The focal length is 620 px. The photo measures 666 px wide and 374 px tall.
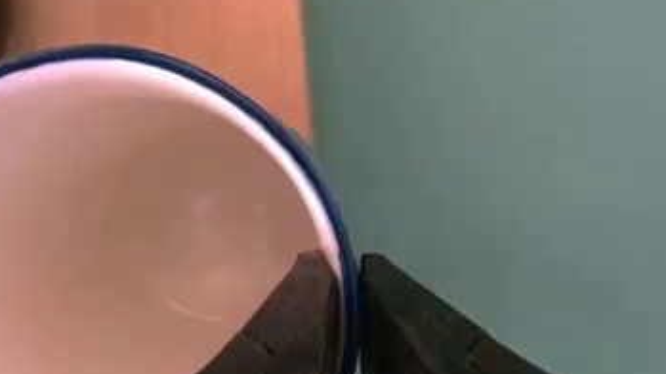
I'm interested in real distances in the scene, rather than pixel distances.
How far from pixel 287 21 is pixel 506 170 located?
0.344ft

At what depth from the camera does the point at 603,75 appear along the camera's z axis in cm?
23.8

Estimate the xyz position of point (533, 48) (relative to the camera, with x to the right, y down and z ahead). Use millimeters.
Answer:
(76, -53, 239)

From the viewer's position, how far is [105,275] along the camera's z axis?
135 millimetres

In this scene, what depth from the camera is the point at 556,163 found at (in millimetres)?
244

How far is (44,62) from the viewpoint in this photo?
0.314 ft

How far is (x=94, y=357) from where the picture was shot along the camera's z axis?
12.7 cm

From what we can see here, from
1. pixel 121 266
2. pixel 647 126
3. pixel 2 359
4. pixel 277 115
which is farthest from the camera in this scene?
pixel 647 126

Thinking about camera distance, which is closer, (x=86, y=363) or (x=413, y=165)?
(x=86, y=363)

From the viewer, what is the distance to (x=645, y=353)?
25.1cm

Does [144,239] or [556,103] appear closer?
[144,239]

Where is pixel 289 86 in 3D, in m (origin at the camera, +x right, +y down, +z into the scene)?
(-0.015, -0.034, 0.207)

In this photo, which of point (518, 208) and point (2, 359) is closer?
point (2, 359)

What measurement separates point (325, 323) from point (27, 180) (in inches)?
2.83

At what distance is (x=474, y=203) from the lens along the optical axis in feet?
0.82

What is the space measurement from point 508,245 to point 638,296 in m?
0.05

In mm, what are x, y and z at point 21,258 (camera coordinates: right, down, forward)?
(-63, 15, 121)

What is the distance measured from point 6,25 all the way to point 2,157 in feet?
0.39

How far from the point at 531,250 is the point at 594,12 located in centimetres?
9.3

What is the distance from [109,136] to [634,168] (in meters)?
0.20

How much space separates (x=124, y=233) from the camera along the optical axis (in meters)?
0.14

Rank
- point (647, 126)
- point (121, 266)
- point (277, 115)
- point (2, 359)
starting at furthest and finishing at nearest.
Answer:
point (647, 126) > point (277, 115) > point (121, 266) > point (2, 359)

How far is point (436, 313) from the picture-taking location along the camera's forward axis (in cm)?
8.2
